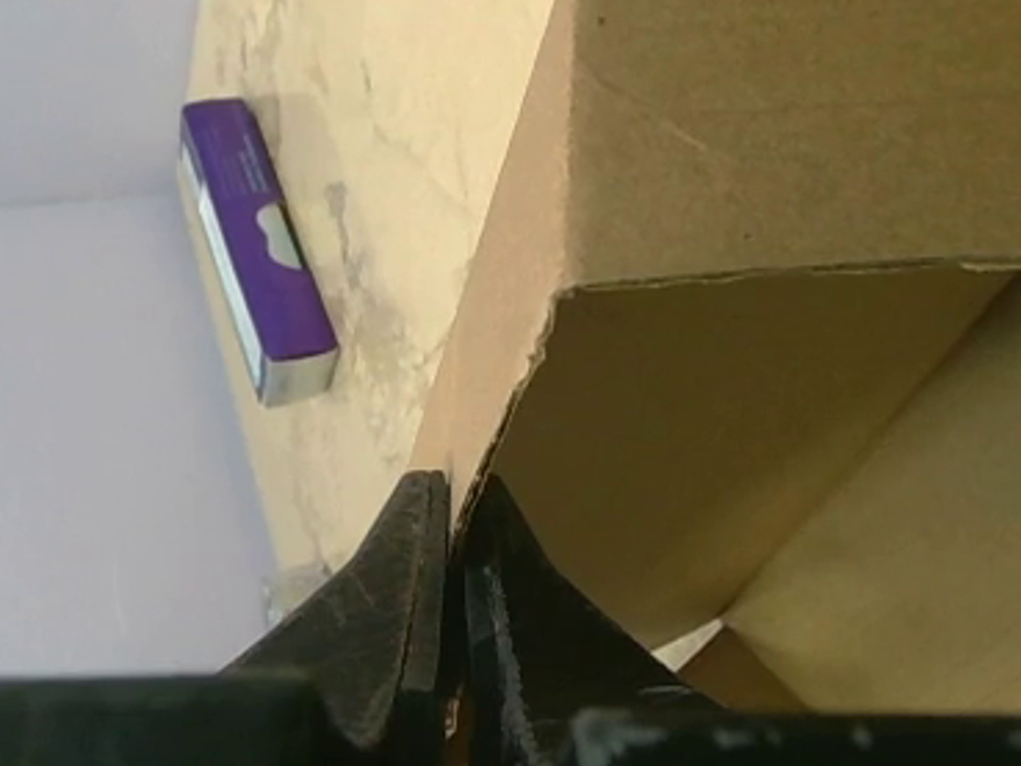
Query: If every pixel's y were replaced by height minus y, which side would the small purple packet at [283, 327] land on, right or left?
(A) right
(B) left
Result: B
Query: Would rotating the camera to the left push the paper box at [798, 139] further from the centre of view?
(A) yes
(B) no
Result: A
Query: If a printed copy of the photo were rotated by 180 degrees once, where would the small purple packet at [283, 327] be, right or left?
(A) left
(B) right
Result: B
